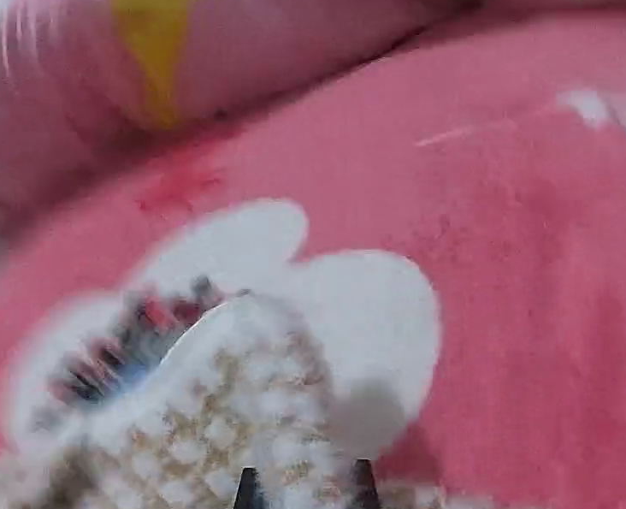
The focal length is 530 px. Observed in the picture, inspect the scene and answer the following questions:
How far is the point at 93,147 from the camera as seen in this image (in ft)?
1.31

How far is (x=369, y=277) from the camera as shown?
18.5 centimetres

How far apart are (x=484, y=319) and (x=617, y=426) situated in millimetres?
52

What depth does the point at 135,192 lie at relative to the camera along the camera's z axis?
358 millimetres

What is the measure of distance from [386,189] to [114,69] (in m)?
0.23

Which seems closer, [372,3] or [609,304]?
[609,304]

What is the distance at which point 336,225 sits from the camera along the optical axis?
0.712ft

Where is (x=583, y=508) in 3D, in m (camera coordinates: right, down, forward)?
(0.060, 0.053, 0.095)

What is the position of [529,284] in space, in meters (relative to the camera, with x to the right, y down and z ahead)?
(0.064, 0.007, 0.149)

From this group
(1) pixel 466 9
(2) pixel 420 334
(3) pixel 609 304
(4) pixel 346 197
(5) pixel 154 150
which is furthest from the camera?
(5) pixel 154 150

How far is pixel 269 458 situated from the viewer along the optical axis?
0.384ft

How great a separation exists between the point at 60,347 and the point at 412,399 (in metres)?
0.20

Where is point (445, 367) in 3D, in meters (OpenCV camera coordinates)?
(0.037, 0.031, 0.142)

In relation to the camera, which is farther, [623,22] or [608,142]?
[623,22]

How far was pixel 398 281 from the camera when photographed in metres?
0.18

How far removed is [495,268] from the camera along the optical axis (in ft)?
0.53

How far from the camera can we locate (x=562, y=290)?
141 mm

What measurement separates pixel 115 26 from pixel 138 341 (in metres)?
0.21

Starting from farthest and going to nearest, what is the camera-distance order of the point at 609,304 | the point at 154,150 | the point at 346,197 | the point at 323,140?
the point at 154,150 > the point at 323,140 > the point at 346,197 > the point at 609,304

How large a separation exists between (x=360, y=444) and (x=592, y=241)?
0.09 meters

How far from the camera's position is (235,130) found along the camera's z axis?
1.138 ft

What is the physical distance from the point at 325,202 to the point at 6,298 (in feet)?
0.91
